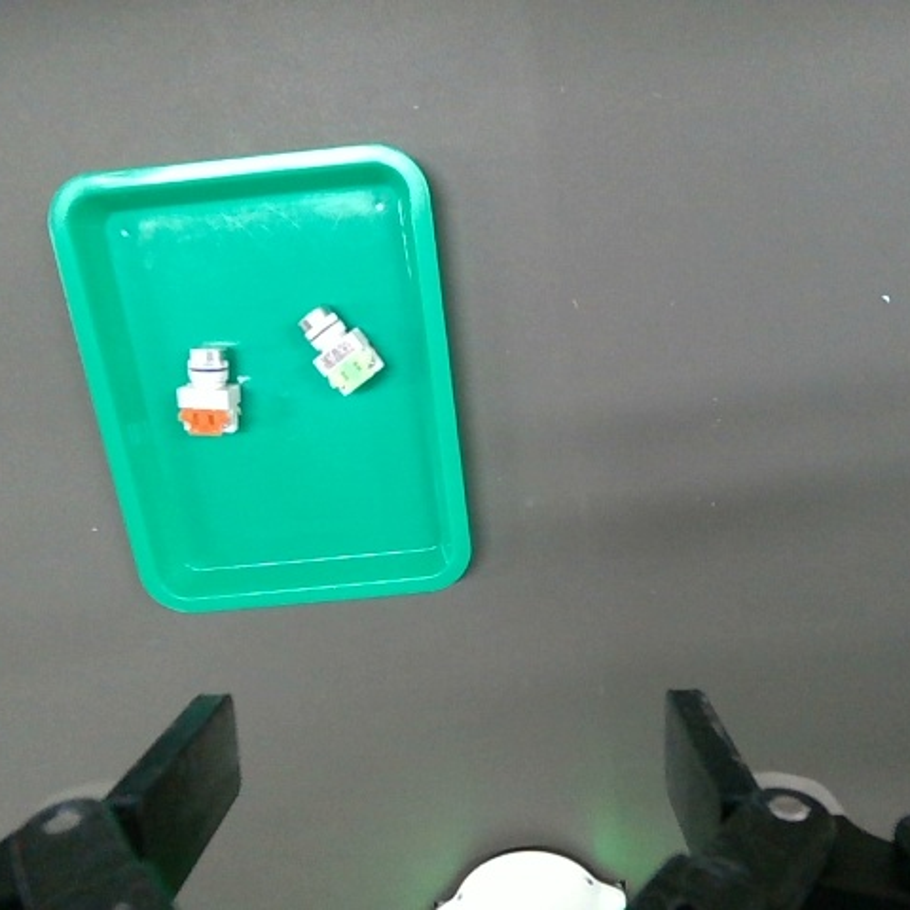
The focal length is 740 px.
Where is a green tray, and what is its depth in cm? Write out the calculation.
Pixel: (332, 501)
Opposite edges: (234, 159), (285, 603)
Size in the image = sqrt((285 - 234)^2 + (603 - 159)^2) = 447 px
Physical size: about 33.3 cm
Distance from the camera = focal length * physical size / size in the image = 740 * 33.3 / 447 = 55.1 cm
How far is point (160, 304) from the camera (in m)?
0.54
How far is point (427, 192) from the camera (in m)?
0.50
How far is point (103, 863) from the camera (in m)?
0.09
